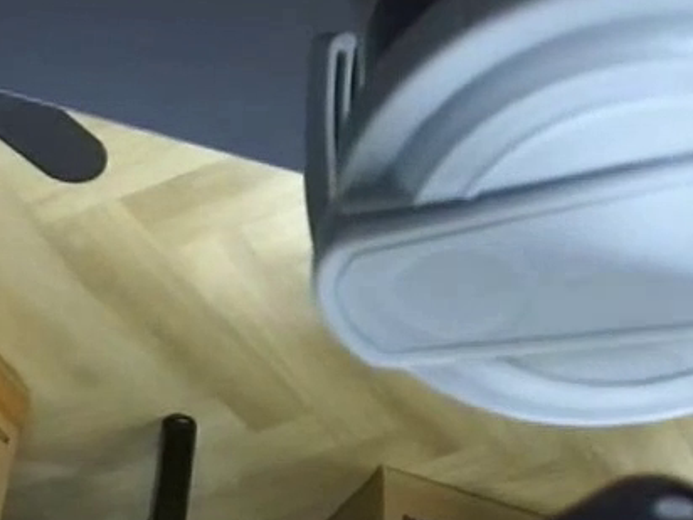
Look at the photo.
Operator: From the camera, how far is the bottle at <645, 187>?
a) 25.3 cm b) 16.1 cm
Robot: b)
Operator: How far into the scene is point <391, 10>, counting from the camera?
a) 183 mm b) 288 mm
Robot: a)
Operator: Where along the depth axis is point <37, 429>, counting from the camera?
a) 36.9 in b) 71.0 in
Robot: b)
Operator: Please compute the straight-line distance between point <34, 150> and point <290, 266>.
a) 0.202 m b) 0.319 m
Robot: b)
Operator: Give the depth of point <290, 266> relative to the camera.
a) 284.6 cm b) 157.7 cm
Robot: b)
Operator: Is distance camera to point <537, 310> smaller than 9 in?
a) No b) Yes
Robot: b)
